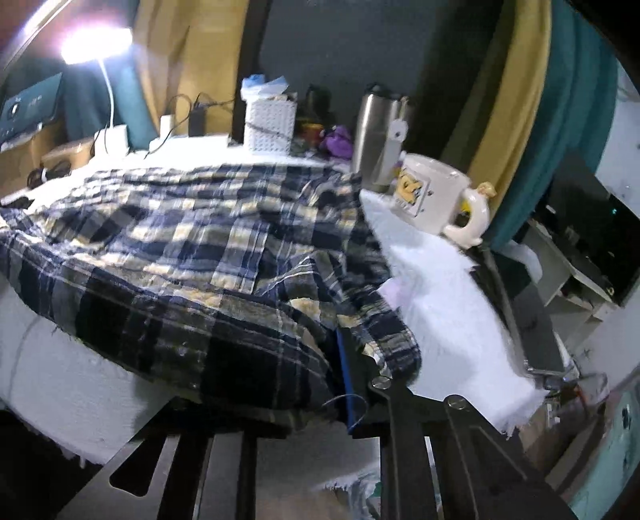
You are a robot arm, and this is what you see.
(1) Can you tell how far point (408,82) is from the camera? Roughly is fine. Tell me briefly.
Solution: Relative to the camera, point (408,82) sits at a depth of 44 centimetres.
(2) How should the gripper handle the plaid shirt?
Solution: Pinch the fabric gently and lift it slowly so it doesn't drag other things off the table.
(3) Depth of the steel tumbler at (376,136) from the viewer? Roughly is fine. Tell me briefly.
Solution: The distance between the lens and the steel tumbler at (376,136) is 30 centimetres.
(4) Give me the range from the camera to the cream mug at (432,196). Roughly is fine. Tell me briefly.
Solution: From the lens, the cream mug at (432,196) is about 26 centimetres away.
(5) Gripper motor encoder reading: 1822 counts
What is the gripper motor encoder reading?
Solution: 1822 counts
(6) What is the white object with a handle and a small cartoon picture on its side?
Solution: A mug
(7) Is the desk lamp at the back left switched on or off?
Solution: Switched on
